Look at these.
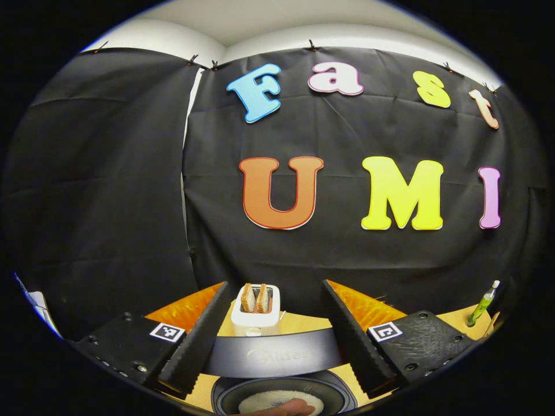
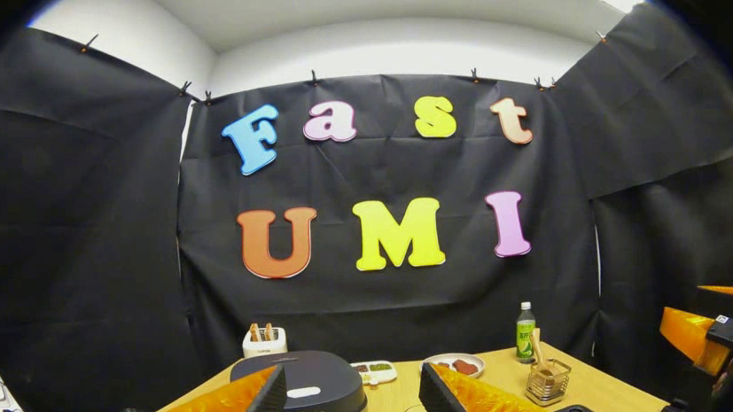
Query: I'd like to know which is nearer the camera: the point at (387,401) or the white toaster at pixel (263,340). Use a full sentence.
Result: Looking at the point at (387,401) and the white toaster at pixel (263,340), what sits nearer the lens is the point at (387,401).
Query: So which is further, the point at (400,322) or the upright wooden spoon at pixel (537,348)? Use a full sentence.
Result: Of the point at (400,322) and the upright wooden spoon at pixel (537,348), the one sitting further away is the point at (400,322).
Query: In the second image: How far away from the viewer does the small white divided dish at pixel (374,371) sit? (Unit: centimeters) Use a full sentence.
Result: Looking through the camera, the small white divided dish at pixel (374,371) is about 72.5 cm away.
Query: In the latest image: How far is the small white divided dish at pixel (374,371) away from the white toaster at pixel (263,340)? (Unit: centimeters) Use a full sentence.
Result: The segment joining the small white divided dish at pixel (374,371) and the white toaster at pixel (263,340) has a length of 35.8 cm.
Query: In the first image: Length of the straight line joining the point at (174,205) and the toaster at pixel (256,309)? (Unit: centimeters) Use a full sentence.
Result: The toaster at pixel (256,309) lies at a distance from the point at (174,205) of about 58.0 cm.
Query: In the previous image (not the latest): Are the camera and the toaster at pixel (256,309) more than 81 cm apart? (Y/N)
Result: N
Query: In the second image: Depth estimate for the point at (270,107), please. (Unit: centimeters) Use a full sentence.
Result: Seen from the camera, the point at (270,107) lies at a depth of 121.9 cm.
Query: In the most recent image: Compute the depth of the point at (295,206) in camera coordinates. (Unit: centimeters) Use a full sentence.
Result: Measured from the camera, the point at (295,206) is 112.7 cm away.
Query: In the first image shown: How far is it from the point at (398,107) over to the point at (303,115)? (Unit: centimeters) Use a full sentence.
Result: The Euclidean distance from the point at (398,107) to the point at (303,115) measures 40.7 cm.
